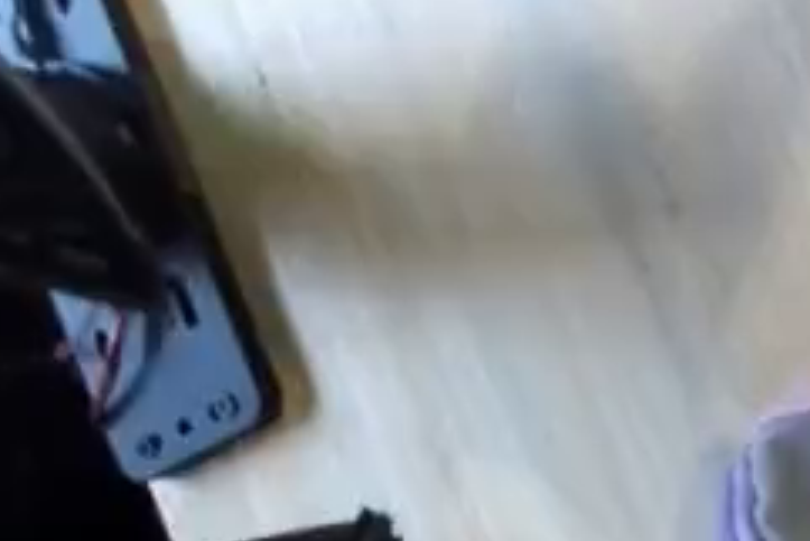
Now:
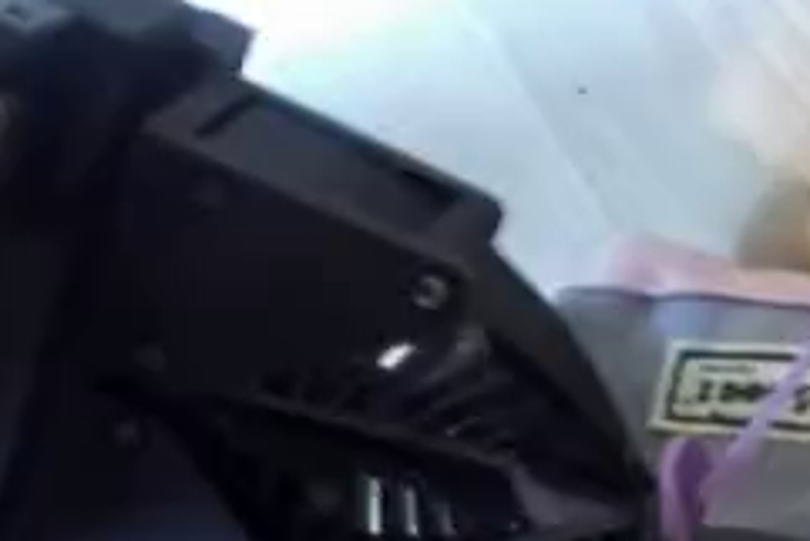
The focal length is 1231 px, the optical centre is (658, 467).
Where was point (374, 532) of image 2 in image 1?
moved
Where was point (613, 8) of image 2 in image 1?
out of view
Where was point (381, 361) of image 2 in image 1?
moved
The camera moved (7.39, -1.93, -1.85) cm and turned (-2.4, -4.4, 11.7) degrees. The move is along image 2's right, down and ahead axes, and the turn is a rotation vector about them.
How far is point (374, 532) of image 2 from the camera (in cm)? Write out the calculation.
In image 1: it moved, so can't triangulate
Estimated depth ≈ 20.7 cm
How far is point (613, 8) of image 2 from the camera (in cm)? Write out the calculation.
In image 1: out of view, so can't triangulate
Estimated depth ≈ 29.9 cm
